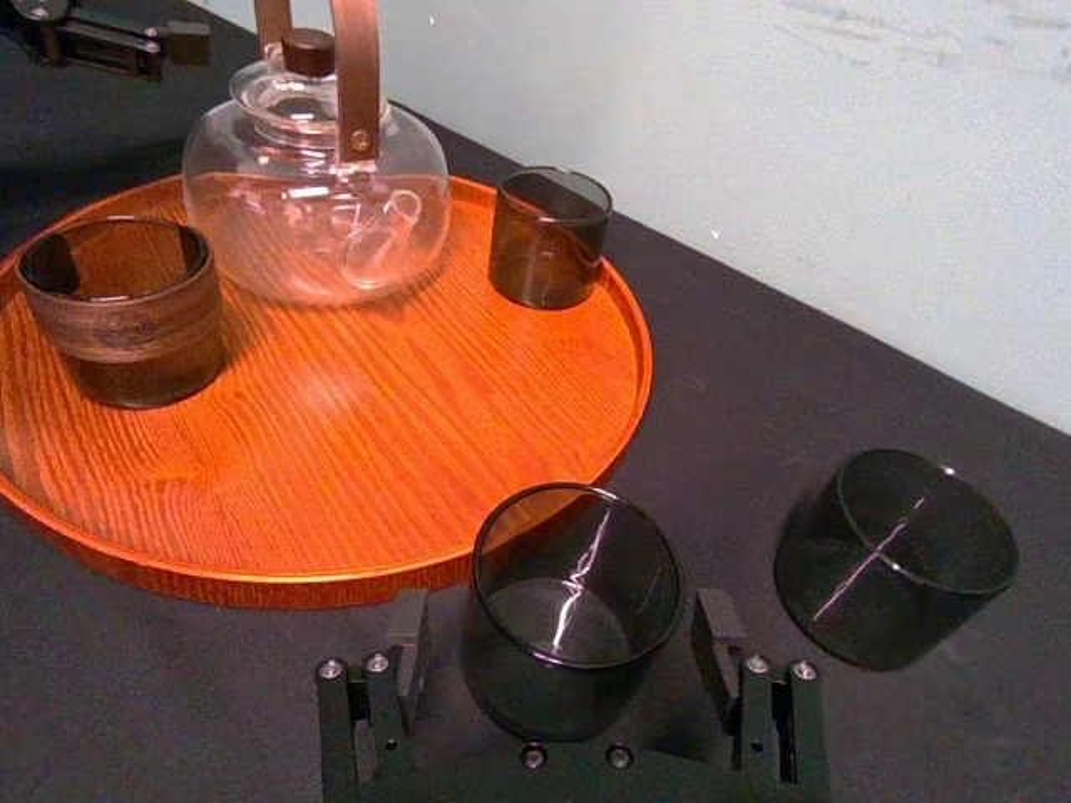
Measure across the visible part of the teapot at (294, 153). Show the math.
Real size ≈ 13.0 cm
Edges: (184, 153), (442, 153)
Size in pixels = 442 - 184 = 258 px
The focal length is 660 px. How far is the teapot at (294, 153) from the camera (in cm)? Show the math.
Distance from the camera = focal length × real size / size in pixels = 660 × 13.0 / 258 = 33.3 cm
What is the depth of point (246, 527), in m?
0.255
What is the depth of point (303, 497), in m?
0.268
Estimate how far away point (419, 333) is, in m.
0.357
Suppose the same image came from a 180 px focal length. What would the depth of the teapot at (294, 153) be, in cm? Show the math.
Distance from the camera = focal length × real size / size in pixels = 180 × 13.0 / 258 = 9.1 cm
